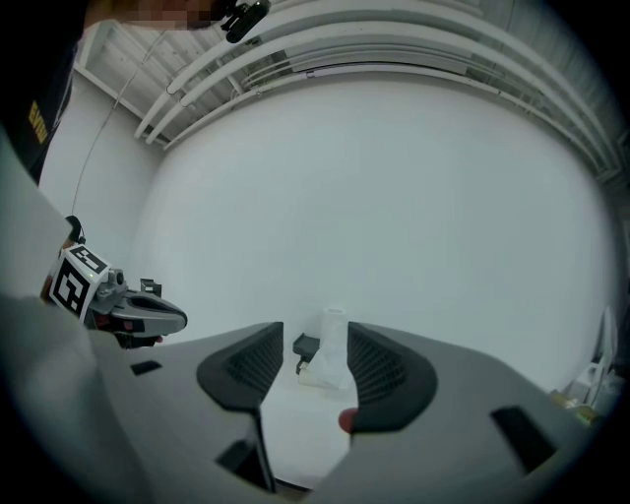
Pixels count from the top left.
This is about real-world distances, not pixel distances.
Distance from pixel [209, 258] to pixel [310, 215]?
Looks like 47.3 centimetres.
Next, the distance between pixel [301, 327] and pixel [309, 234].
approx 28.0 centimetres
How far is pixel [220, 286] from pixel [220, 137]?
Estimated: 100.0 centimetres.
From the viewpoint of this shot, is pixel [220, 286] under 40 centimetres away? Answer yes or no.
no
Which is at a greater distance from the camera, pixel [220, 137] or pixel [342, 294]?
Pixel [220, 137] is the more distant one.
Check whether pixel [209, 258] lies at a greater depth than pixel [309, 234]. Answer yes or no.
yes
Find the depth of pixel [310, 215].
46.9 centimetres or so.
